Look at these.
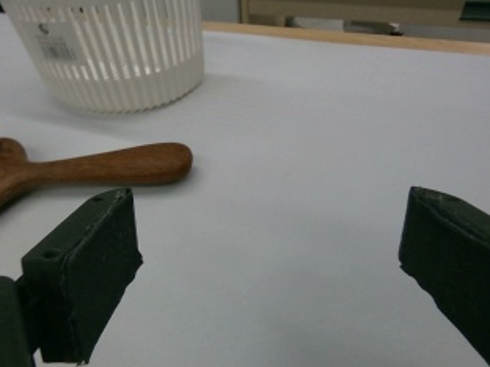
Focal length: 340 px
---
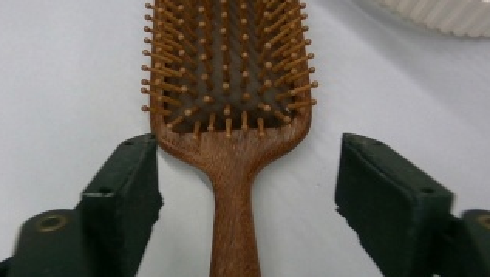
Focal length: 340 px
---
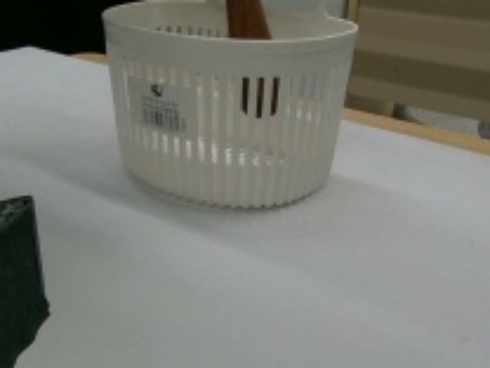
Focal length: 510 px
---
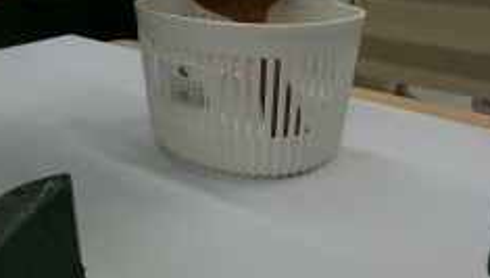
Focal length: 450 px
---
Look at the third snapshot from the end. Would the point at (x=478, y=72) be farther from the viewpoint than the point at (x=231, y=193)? Yes
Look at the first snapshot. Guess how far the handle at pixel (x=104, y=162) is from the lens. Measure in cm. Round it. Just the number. 20
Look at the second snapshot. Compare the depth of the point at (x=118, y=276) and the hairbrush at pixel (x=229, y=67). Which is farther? hairbrush at pixel (x=229, y=67)
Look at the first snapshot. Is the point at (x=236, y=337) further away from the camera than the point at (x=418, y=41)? No
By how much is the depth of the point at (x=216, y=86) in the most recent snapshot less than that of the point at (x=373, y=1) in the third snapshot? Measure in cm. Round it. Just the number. 114
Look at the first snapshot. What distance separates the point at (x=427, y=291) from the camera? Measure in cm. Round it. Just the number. 9
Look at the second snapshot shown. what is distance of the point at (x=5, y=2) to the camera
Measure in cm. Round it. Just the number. 21
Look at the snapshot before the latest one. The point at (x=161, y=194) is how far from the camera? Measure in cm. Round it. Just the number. 32
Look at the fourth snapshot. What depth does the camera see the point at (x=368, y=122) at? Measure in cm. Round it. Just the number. 40
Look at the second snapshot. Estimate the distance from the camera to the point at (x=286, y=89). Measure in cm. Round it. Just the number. 16
